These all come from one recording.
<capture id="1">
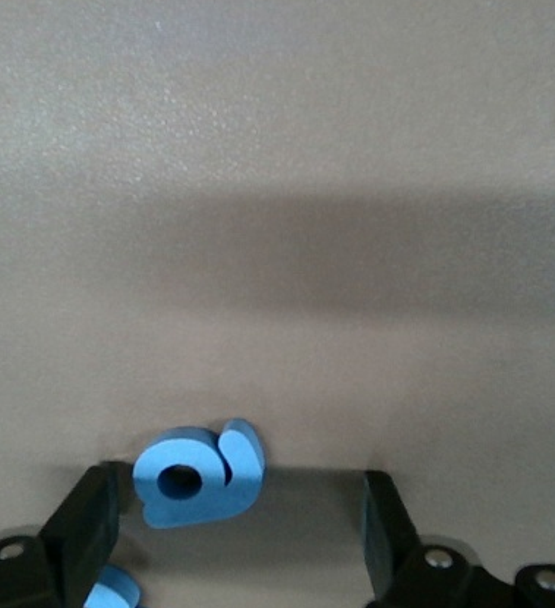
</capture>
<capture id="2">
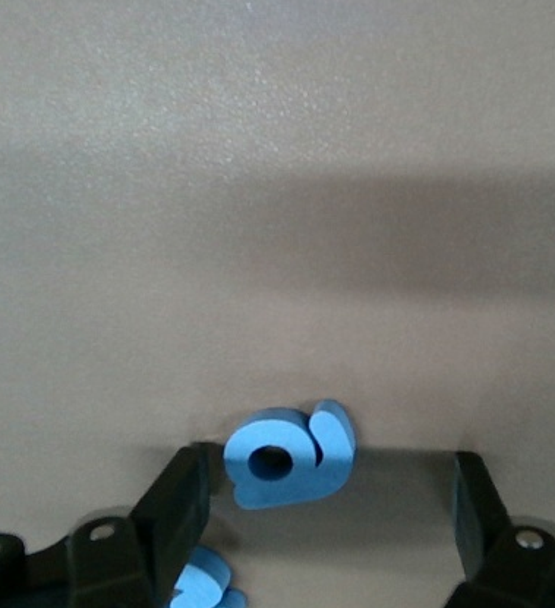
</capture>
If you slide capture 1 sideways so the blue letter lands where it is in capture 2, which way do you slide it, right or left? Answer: right
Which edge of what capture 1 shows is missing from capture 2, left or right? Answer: right
